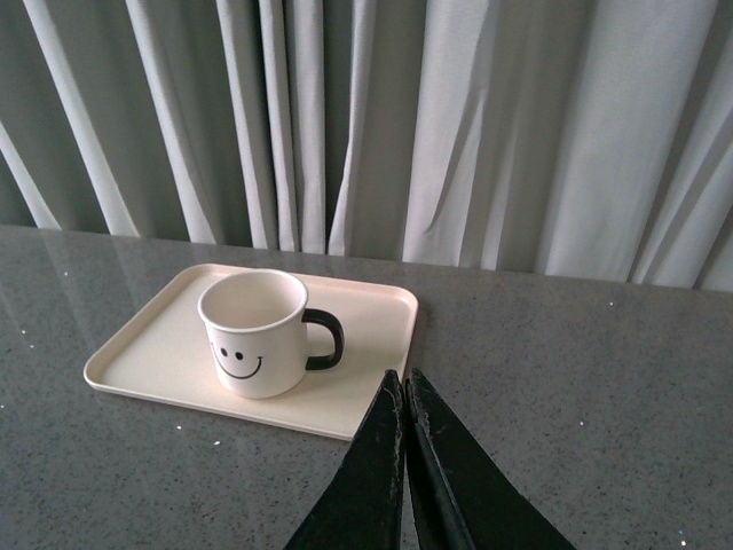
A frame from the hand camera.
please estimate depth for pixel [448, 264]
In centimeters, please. 61.1 centimeters
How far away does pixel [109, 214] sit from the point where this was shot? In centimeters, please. 67.9 centimeters
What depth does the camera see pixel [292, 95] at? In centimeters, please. 52.7 centimeters
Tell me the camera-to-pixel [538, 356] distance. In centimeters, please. 46.2 centimeters
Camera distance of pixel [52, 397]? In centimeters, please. 41.4 centimeters
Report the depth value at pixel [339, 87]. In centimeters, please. 51.8 centimeters
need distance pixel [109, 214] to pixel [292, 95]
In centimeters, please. 35.5 centimeters
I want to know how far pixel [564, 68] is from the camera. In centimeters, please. 47.4 centimeters
